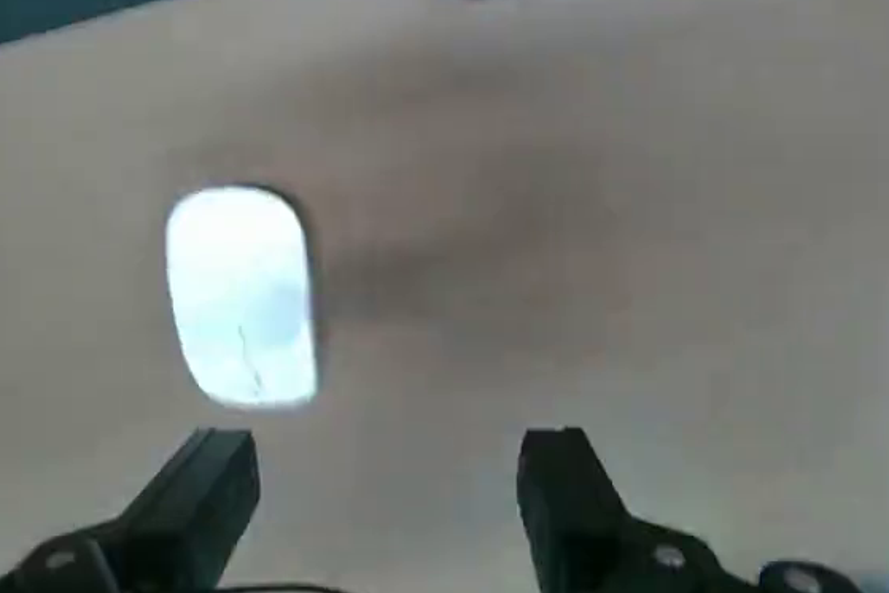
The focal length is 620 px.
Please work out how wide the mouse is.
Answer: 0.063 m or so.
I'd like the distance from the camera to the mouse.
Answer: Maybe 0.264 m.
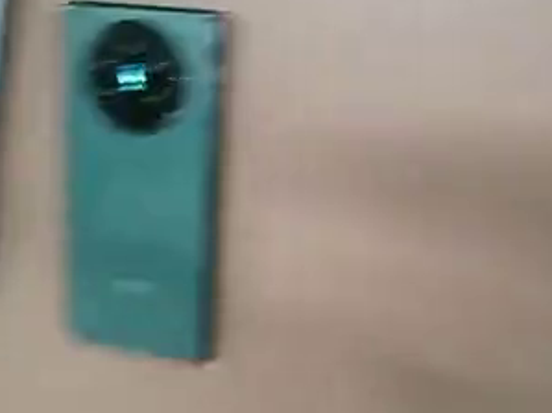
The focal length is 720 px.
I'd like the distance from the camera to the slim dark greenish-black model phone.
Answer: Maybe 0.298 m.
